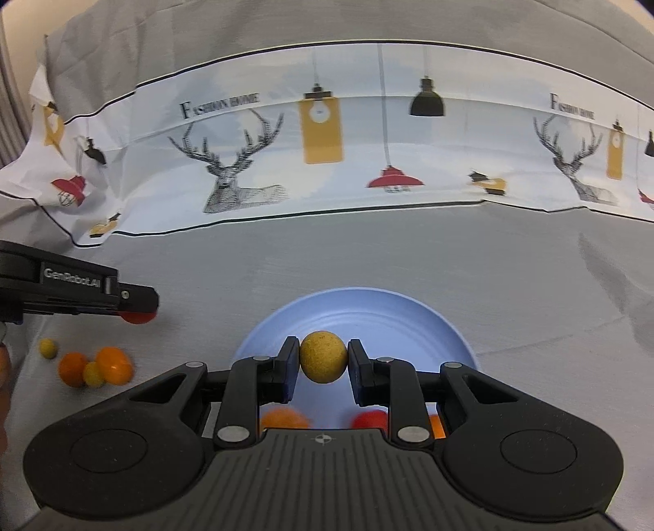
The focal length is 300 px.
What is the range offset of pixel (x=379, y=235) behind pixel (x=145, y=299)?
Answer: 6.6 in.
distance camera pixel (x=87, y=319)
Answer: 11.6 in.
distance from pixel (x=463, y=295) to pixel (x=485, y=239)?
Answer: 3.6 in.
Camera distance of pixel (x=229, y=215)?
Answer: 15.7 in.
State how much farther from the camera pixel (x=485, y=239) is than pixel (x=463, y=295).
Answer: 1.7 in.
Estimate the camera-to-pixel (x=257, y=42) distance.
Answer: 13.8 in.
